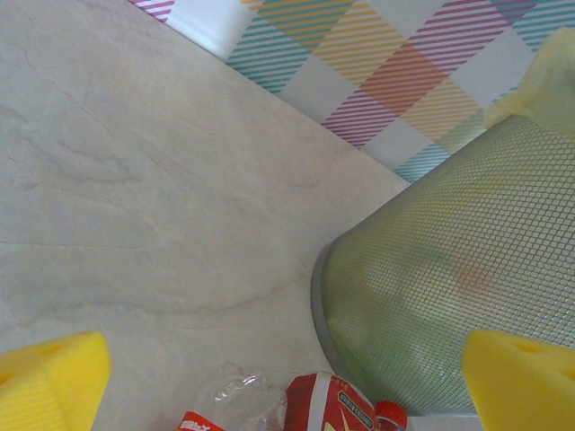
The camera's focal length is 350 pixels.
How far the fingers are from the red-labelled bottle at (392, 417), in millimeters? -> 283 millimeters.
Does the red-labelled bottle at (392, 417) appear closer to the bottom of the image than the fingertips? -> Yes.
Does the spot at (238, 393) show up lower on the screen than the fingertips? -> Yes.
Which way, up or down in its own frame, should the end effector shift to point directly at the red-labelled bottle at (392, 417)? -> Down.
